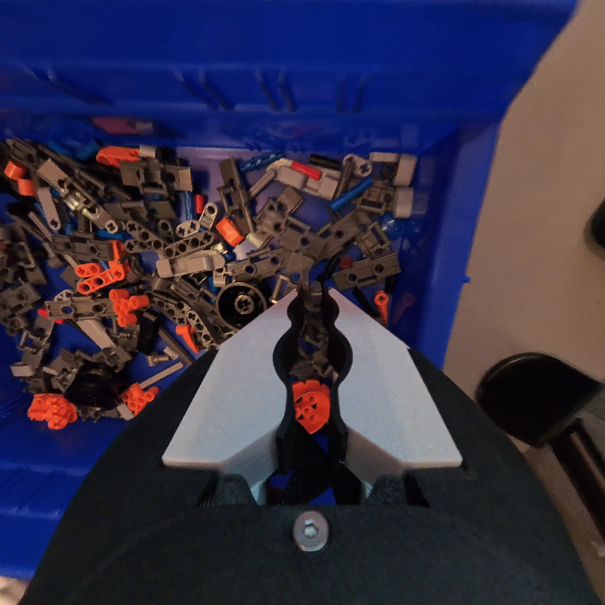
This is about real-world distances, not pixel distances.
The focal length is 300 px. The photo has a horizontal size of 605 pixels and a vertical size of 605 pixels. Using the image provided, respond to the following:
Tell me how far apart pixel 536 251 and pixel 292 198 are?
0.14 m

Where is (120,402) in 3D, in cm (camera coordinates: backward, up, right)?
(-21.8, -7.4, -13.1)

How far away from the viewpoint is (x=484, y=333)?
18.5cm

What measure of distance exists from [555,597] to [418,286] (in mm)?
115

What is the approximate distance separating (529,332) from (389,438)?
0.17 meters

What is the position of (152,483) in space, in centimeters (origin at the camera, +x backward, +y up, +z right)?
(-5.8, -3.6, -3.0)

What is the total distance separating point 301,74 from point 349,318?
0.248 feet

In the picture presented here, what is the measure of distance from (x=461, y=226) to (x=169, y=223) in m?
0.15

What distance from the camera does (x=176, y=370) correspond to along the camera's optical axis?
0.683 feet

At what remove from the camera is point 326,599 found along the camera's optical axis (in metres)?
0.04

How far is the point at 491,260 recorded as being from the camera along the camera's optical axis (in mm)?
172

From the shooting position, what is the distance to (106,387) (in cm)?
19.7

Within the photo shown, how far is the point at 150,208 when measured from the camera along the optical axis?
0.17 meters

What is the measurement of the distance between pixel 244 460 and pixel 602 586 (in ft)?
1.60

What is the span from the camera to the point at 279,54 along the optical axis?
84 mm

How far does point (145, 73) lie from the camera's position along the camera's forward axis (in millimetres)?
98

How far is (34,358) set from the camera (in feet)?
0.70

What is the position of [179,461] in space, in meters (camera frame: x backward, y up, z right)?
(-0.062, -0.034, -0.026)
